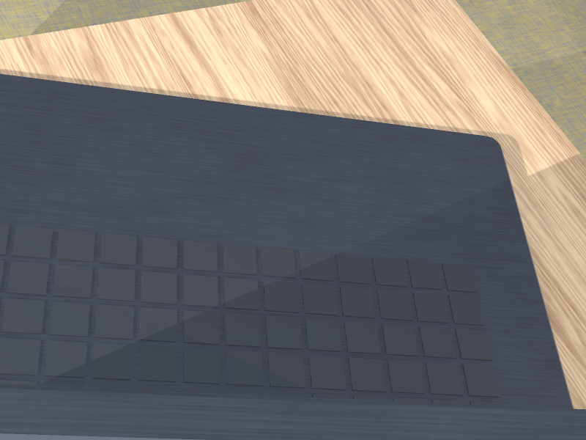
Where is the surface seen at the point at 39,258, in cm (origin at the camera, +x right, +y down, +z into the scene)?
(-11.3, 1.7, 39.1)

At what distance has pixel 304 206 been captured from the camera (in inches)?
17.64

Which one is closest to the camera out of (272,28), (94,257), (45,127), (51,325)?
(51,325)

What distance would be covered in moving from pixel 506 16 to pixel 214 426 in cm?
212.1

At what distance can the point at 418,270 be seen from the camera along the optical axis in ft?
1.448

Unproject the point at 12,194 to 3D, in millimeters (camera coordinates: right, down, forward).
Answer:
(-130, -12, 407)

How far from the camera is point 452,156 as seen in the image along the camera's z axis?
49.8cm

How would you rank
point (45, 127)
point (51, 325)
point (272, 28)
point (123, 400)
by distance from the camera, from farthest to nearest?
point (272, 28) > point (45, 127) > point (51, 325) > point (123, 400)

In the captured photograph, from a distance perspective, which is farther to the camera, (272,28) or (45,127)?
(272,28)

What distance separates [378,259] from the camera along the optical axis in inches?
17.28

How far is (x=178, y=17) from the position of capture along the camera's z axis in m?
0.524

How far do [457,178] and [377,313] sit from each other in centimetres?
10.8

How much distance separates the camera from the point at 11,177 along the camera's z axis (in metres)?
0.412

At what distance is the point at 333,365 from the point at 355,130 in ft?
0.491

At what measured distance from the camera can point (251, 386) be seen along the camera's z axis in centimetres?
38.1

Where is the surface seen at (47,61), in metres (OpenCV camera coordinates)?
(-0.134, -0.086, 0.477)

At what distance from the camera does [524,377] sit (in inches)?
16.58

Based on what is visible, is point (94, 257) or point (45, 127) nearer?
point (94, 257)

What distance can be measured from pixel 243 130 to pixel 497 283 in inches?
6.10

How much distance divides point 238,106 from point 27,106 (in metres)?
0.110

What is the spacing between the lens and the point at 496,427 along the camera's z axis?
0.162 m

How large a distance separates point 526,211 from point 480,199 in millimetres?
37
